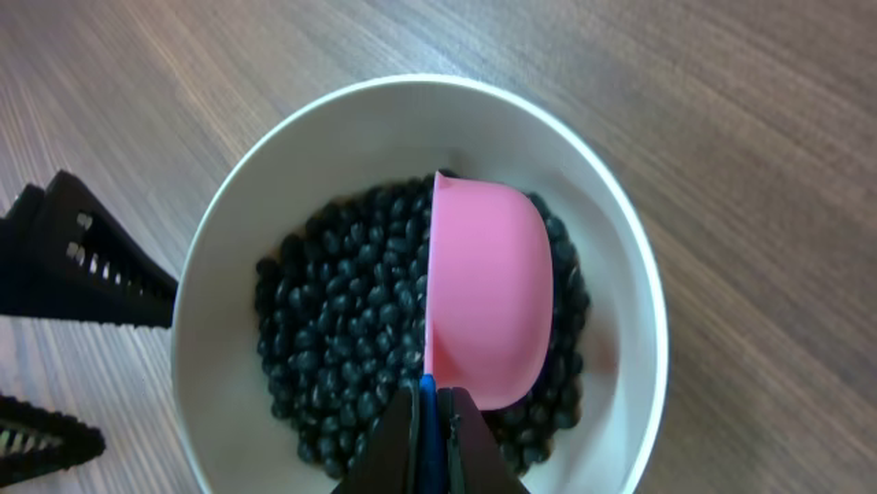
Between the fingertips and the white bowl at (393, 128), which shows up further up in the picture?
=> The white bowl at (393, 128).
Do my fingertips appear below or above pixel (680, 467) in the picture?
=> Above.
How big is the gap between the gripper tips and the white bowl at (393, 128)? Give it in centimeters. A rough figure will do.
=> 11 centimetres.
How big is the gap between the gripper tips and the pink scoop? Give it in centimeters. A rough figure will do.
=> 4 centimetres.
